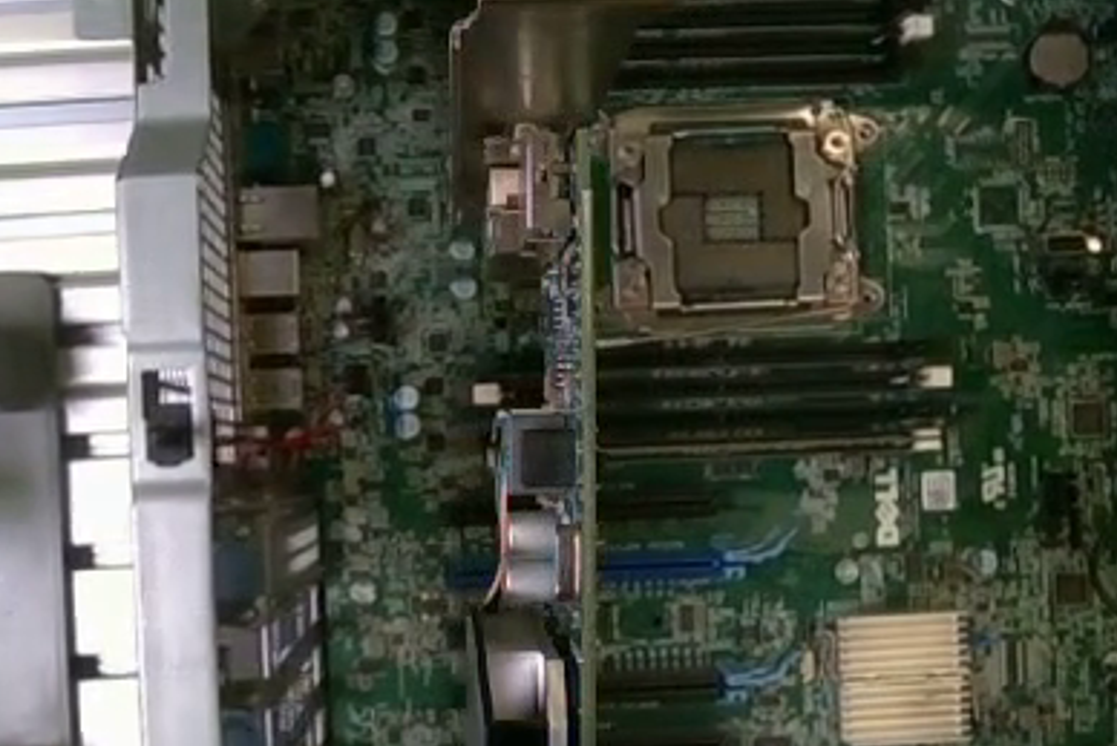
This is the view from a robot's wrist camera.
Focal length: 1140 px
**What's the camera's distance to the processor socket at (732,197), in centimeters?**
38.1 cm

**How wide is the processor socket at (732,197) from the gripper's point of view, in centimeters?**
7.9 cm

